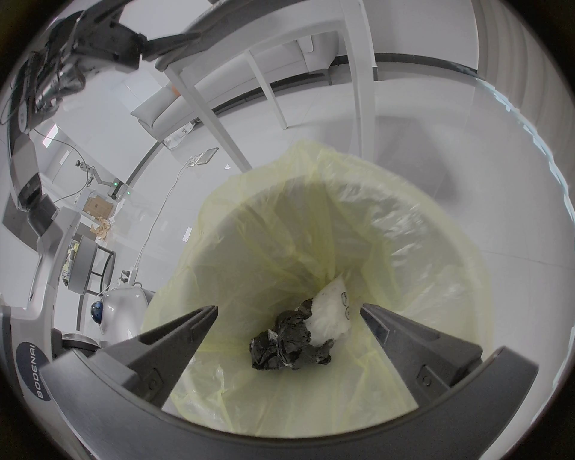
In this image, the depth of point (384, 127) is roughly 43.9 centimeters.
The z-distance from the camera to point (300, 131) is 59.4 centimeters.
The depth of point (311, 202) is 13.4 centimeters.
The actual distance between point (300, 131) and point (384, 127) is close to 33.7 centimeters.
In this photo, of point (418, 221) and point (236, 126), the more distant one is point (236, 126).
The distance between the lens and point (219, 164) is 72.5 centimeters.
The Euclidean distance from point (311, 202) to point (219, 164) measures 76.7 centimeters.
